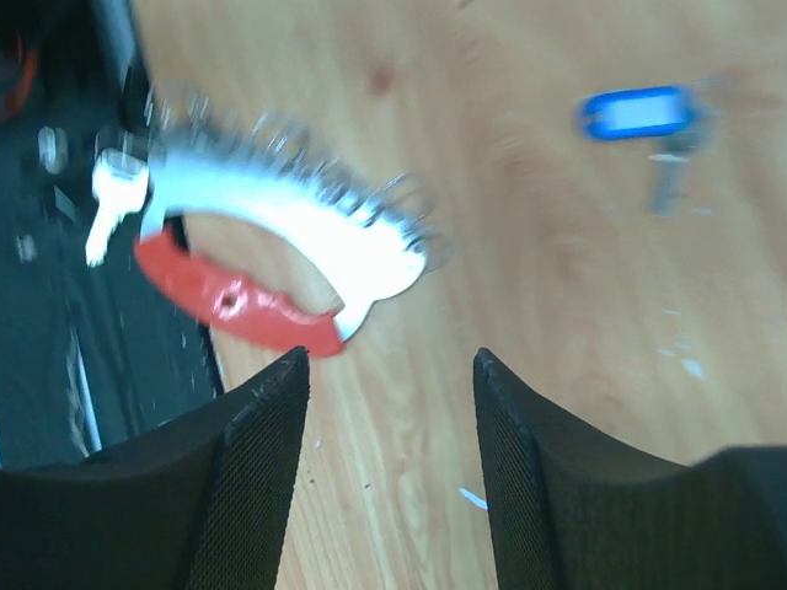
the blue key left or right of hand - Right
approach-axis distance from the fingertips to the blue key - 137 millimetres
